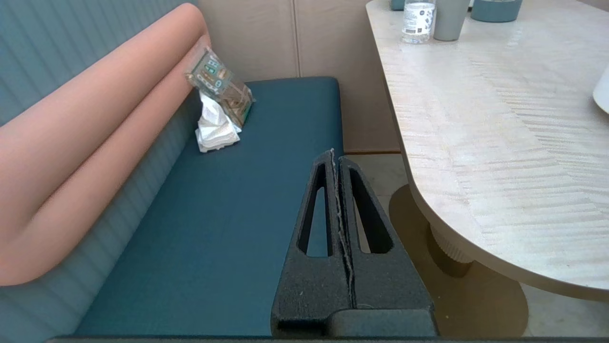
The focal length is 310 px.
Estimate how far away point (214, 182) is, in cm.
91.9
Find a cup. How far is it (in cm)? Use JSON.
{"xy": [447, 31], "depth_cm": 76.4}
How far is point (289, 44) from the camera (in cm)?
141.8
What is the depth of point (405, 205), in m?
1.35
